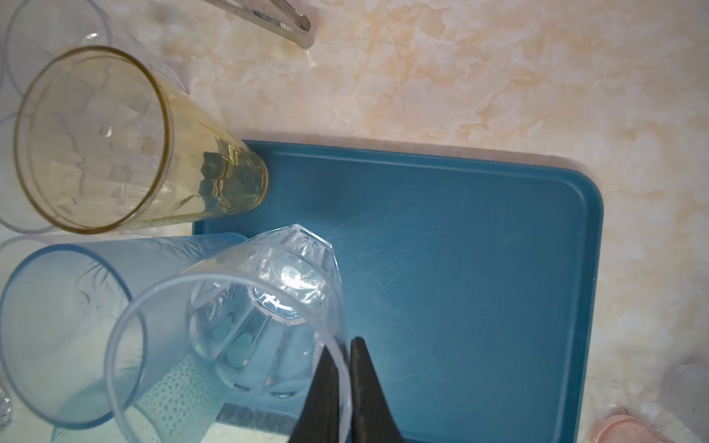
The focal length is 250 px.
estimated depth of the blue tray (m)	0.237
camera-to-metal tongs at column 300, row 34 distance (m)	0.229
